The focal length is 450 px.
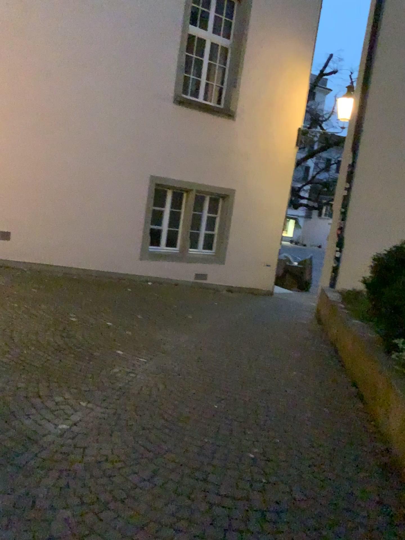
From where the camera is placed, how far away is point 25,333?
14.5 ft

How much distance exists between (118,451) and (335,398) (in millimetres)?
2144

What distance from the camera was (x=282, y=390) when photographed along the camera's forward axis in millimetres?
4027

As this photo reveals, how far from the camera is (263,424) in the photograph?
10.7 ft

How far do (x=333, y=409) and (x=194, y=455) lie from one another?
1.53 meters

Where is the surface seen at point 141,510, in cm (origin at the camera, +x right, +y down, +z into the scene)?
(-29, 120, 218)

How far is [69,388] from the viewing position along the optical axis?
11.5 ft

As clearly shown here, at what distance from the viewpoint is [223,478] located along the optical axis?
251 centimetres

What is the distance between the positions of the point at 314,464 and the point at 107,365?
6.84 ft

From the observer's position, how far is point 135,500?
2250 mm

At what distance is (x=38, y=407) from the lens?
10.1 feet

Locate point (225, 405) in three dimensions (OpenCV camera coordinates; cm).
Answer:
(19, 112, 355)

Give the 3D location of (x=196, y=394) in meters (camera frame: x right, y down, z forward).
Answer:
(-0.05, 1.08, 3.72)

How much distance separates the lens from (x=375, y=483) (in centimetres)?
264

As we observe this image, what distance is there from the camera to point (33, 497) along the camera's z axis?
218 cm
